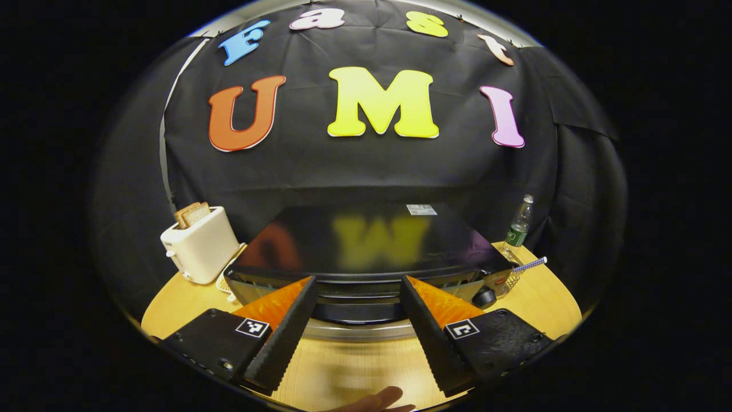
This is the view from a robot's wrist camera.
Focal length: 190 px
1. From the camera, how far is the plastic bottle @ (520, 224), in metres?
I'd estimate 0.344 m.
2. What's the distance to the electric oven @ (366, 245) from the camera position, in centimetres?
I'd estimate 19.9 cm.
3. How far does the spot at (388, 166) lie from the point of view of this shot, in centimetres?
I'd estimate 52.2 cm.
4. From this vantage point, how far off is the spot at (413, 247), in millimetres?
Close to 193 mm.
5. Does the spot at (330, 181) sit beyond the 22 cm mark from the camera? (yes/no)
Yes
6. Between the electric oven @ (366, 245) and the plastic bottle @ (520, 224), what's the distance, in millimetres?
Close to 429 mm.
